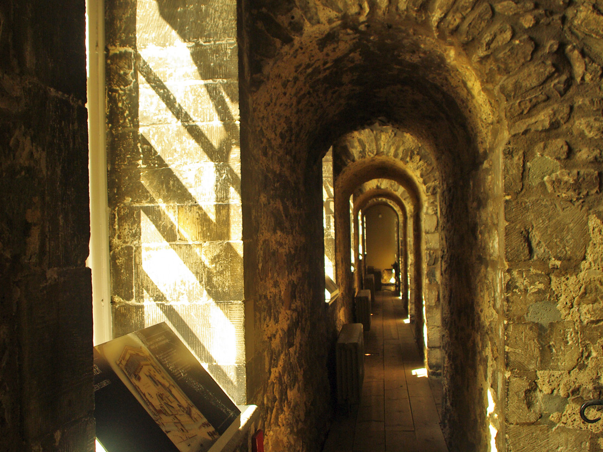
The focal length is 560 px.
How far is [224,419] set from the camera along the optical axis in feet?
7.15

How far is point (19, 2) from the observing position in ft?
3.26

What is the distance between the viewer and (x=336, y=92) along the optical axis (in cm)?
384

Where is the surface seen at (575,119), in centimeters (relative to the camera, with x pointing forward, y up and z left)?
(259, 48, -123)

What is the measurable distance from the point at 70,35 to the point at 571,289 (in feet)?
7.73

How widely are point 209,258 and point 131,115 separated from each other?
30.0 inches

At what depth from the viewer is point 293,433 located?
12.0 feet

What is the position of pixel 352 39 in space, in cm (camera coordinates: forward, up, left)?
(297, 98, -27)

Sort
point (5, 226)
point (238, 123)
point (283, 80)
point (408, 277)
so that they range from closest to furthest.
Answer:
point (5, 226) → point (238, 123) → point (283, 80) → point (408, 277)

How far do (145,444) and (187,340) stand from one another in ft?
3.06

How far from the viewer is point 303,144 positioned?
4.16m

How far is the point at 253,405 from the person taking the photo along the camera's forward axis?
2580 millimetres

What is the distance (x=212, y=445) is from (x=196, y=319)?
0.70 meters

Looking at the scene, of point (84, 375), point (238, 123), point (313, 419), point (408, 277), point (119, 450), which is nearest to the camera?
point (84, 375)

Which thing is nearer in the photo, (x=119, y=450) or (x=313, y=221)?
(x=119, y=450)

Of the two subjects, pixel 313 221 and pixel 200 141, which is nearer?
pixel 200 141

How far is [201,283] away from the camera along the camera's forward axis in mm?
2551

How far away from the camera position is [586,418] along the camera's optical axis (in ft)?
7.87

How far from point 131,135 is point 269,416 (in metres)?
1.64

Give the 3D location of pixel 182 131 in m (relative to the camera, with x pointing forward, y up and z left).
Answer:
(2.54, 0.43, 0.55)

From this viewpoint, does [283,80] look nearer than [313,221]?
Yes

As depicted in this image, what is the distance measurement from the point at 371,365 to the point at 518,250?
576 centimetres

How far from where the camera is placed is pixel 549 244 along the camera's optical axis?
8.60 feet
